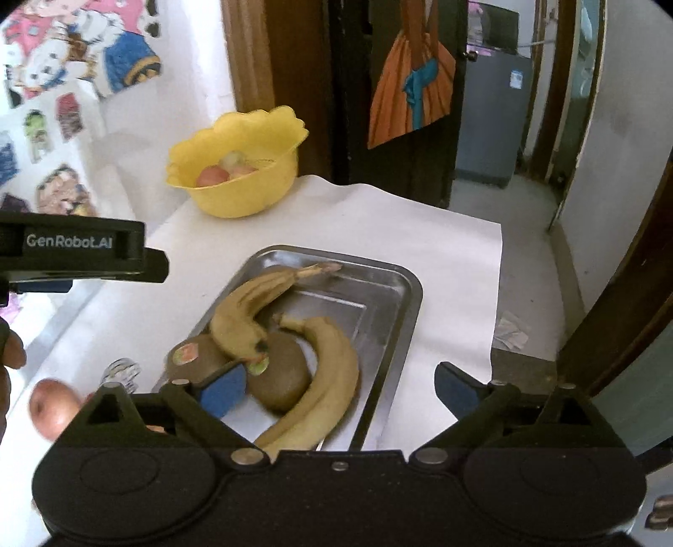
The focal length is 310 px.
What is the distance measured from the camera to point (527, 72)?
113.0 cm

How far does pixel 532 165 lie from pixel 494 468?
8.009 ft

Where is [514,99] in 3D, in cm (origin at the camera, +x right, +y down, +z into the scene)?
(93.5, -101.1, 125.9)

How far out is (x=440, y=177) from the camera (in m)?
1.29

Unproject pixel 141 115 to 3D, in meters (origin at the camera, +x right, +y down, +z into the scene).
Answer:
(-0.289, -0.254, 0.339)

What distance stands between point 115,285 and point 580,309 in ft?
4.40

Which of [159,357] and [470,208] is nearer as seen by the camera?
[159,357]

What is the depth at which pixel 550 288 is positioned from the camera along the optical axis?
1135 mm

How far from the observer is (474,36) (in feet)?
4.24

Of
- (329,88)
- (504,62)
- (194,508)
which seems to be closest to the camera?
(194,508)

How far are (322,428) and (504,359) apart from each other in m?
0.93

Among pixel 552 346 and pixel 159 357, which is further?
pixel 552 346

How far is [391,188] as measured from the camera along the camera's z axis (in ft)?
3.24

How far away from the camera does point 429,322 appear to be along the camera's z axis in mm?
300

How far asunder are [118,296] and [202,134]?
0.935 ft

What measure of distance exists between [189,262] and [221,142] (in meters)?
0.22

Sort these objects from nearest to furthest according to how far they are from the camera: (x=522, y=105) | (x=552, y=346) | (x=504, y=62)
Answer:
(x=552, y=346) < (x=504, y=62) < (x=522, y=105)

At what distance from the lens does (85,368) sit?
26.5 centimetres

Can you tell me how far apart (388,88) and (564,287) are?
1.06 m

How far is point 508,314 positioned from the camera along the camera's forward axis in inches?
41.97

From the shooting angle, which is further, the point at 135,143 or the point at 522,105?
the point at 522,105

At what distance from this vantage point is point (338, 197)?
451mm

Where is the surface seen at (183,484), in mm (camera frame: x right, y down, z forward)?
(-28, 35, 43)
